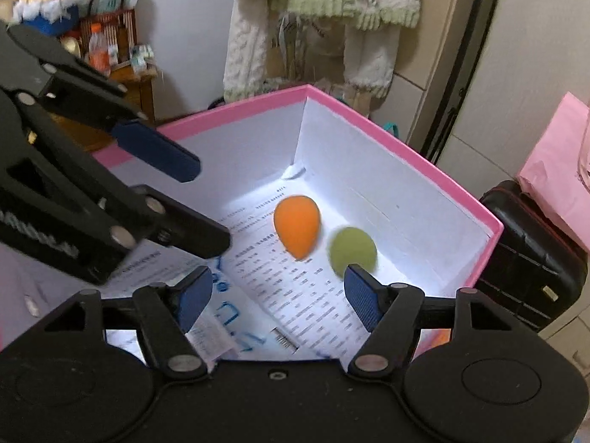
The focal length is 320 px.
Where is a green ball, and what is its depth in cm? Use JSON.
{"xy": [351, 246], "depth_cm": 25.8}
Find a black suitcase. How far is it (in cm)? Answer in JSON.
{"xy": [535, 271], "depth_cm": 50.8}
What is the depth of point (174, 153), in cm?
17.1
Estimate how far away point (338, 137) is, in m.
0.27
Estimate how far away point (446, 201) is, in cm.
20.6
